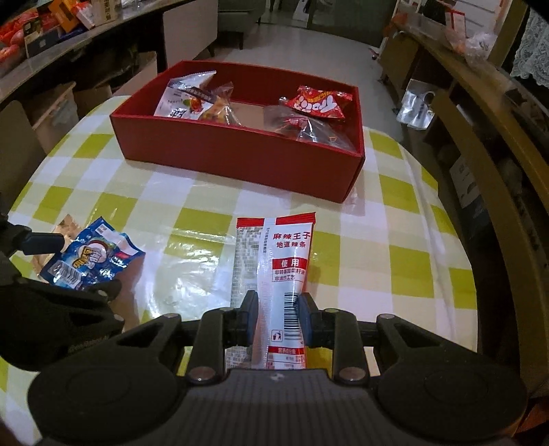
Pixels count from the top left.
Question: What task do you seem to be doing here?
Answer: Picking up snack packets, perhaps to box them.

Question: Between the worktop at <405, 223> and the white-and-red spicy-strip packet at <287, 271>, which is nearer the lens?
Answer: the white-and-red spicy-strip packet

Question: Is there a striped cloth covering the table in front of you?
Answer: Yes, a striped cloth covers the table.

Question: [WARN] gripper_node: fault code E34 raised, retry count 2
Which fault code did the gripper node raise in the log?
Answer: The gripper node raised fault code E34.

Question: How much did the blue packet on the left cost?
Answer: Can't tell its price from a photo.

